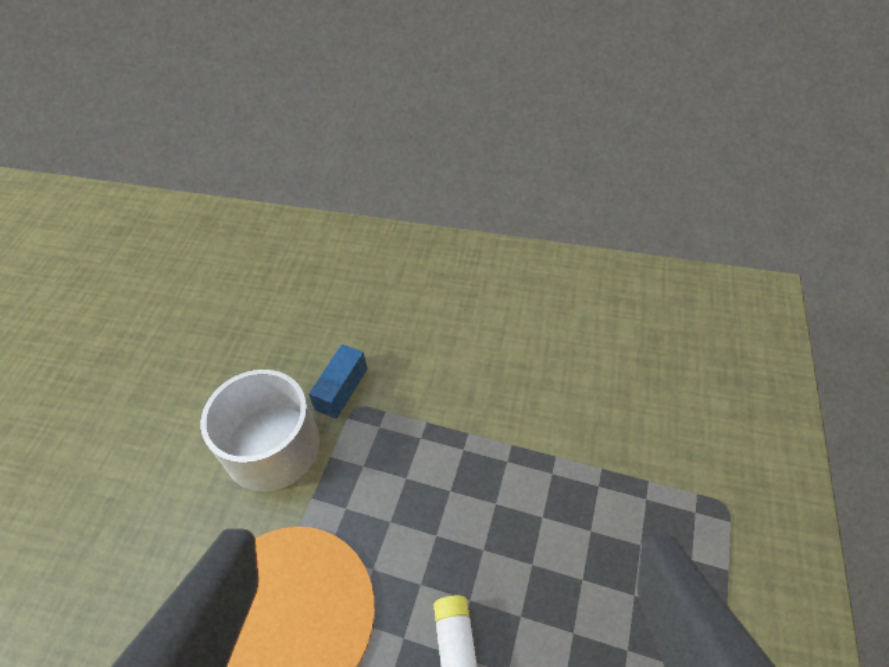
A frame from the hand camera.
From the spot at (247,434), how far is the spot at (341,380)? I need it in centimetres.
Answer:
approximately 7.4 cm
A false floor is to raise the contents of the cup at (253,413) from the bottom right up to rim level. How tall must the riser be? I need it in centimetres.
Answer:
approximately 4.3 cm
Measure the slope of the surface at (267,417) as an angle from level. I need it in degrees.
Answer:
approximately 1°
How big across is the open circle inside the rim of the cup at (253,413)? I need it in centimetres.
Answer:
approximately 5.9 cm
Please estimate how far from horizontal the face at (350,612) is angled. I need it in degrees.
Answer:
approximately 0°
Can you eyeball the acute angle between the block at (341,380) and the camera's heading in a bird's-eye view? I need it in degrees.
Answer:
approximately 26°
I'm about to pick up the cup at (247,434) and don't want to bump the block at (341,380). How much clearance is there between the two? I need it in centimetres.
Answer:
approximately 0.5 cm
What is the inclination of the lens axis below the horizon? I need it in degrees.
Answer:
approximately 54°
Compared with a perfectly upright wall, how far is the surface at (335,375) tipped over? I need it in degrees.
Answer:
approximately 90°
